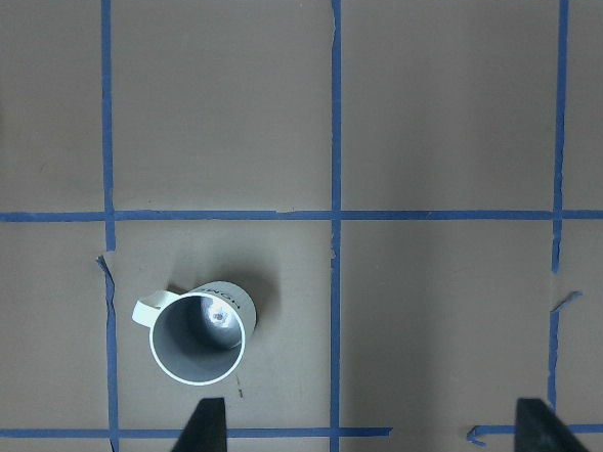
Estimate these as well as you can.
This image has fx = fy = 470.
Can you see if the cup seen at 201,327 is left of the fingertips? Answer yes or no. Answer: Yes.
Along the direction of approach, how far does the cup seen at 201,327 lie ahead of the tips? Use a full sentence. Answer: The axial distance from the jaws to the cup seen at 201,327 is 0.347 metres.
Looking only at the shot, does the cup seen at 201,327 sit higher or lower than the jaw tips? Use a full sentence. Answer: In the shot, the cup seen at 201,327 appears higher than the jaw tips.
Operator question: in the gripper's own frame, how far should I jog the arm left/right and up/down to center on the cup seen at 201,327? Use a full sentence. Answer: The in-plane displacement from the gripper axis to the cup seen at 201,327 amounts to 0.153 metres left and 0.075 metres down.
